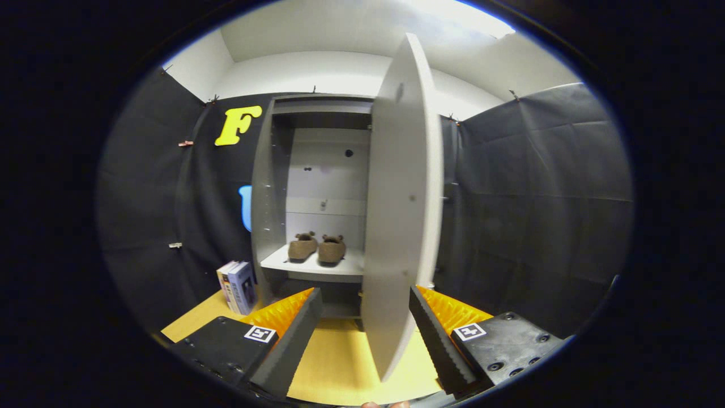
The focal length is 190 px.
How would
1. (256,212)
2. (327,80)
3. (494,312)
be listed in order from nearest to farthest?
(256,212)
(494,312)
(327,80)

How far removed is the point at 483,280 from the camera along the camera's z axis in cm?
83.3

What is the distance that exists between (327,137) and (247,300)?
89.8cm

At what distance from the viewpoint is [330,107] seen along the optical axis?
52.2 cm

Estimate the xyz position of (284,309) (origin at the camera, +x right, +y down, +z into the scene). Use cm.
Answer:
(-5.8, 7.8, 10.3)

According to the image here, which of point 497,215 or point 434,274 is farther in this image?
point 434,274

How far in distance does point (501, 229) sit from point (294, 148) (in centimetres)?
112.8

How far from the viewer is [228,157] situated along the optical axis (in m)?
0.817

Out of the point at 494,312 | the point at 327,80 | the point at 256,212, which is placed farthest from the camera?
the point at 327,80

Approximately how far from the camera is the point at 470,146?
1.026 metres

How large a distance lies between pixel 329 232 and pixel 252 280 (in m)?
0.441

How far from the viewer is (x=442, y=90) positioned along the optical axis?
114.3 cm

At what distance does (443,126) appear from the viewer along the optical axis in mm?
1117

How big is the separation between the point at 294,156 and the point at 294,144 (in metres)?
0.069

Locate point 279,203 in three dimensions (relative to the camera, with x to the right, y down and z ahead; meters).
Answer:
(-0.350, -0.038, 0.690)

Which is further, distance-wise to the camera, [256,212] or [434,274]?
[434,274]

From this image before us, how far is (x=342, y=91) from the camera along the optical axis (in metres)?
0.997

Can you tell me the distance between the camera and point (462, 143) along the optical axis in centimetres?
111.0

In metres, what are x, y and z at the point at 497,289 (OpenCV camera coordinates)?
(0.690, 0.474, 0.716)

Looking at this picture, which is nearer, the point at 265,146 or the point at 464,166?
the point at 265,146

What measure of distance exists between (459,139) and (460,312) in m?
1.373

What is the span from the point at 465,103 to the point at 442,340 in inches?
70.06

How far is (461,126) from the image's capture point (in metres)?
1.101
